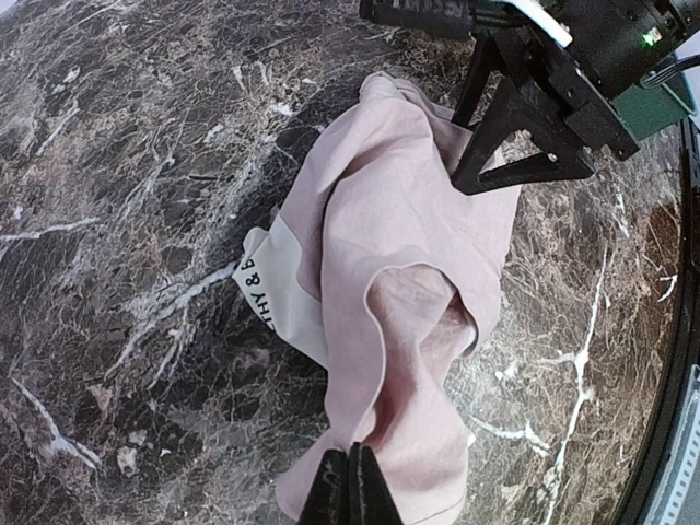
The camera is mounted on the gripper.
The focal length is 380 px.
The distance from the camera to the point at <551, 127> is 14.2 cm.
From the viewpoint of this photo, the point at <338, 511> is 6.3 cm away.
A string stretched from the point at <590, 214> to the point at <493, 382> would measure 16.7 cm.
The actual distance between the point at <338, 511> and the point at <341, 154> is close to 13.8 cm.
